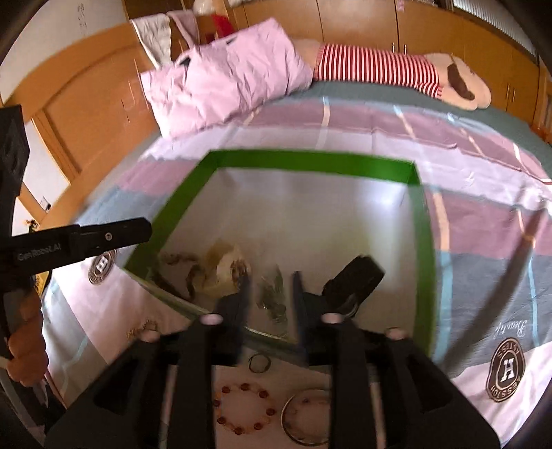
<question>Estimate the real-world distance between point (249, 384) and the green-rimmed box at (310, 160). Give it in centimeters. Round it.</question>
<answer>Close to 25 cm.</answer>
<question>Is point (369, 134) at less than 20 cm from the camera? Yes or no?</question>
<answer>No.</answer>
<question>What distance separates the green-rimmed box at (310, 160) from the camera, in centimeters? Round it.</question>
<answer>Its depth is about 25 cm.</answer>
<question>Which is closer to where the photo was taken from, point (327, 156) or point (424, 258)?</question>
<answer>Point (424, 258) is nearer the lens.</answer>
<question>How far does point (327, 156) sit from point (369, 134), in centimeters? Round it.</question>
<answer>About 22 cm apart.</answer>
